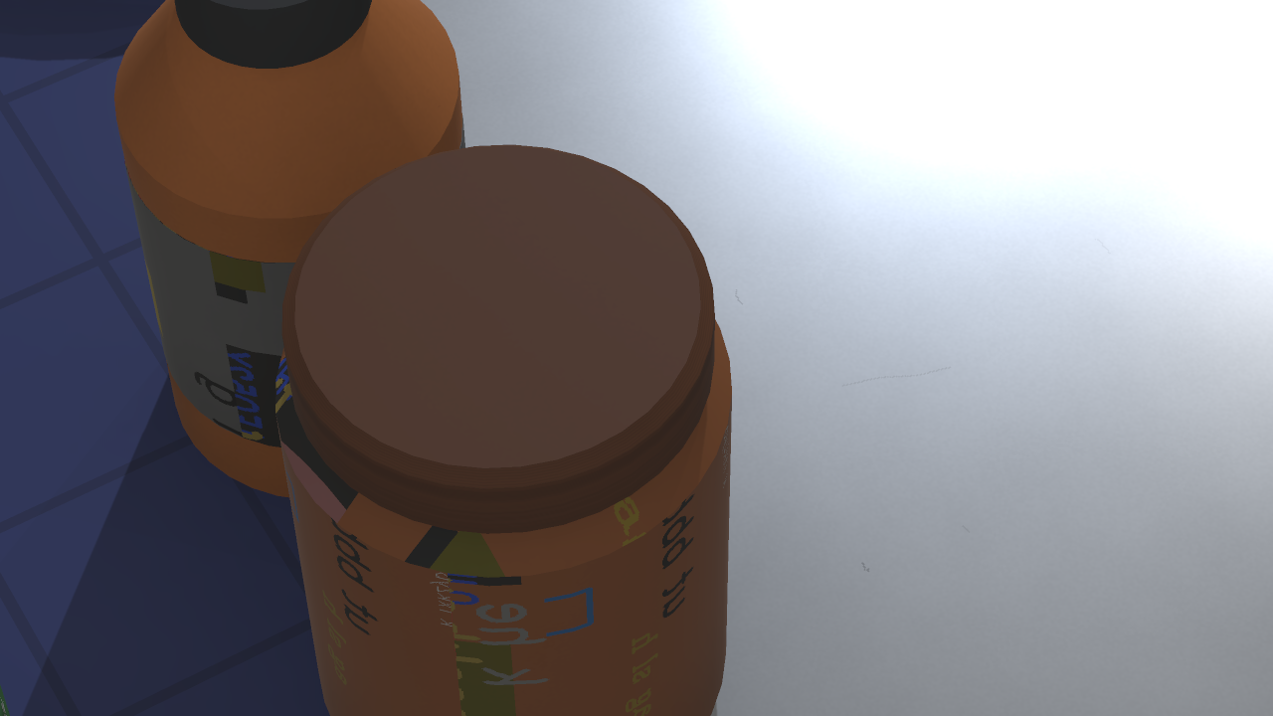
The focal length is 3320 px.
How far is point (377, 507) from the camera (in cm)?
46.6
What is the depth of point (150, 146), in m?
0.509
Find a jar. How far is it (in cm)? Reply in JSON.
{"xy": [508, 444], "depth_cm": 45.2}
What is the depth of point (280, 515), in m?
0.564
